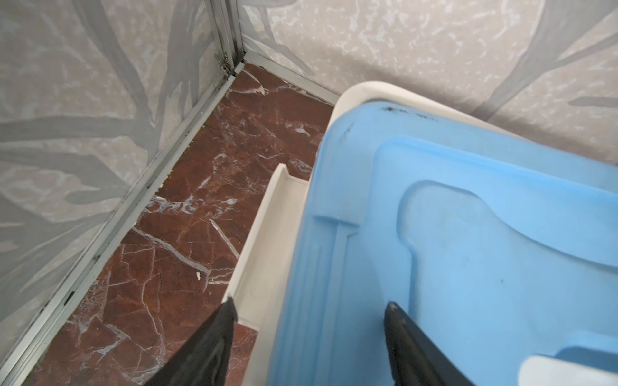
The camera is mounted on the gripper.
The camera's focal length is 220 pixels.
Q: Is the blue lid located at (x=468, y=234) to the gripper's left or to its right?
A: right
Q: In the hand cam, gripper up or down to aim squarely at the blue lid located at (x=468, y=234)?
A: up
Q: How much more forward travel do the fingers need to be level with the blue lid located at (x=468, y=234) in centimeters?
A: 2.9 centimetres
